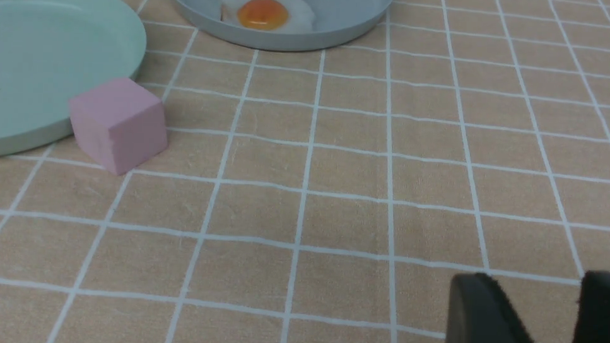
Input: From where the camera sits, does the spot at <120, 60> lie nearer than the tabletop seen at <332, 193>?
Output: no
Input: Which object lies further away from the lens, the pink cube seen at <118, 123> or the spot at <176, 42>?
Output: spot at <176, 42>
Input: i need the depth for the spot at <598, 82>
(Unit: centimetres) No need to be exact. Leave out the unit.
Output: 41
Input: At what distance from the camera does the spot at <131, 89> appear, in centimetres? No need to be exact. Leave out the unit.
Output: 31
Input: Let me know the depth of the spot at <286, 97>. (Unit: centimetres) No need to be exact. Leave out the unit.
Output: 38
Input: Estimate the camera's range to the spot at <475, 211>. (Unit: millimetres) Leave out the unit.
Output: 312
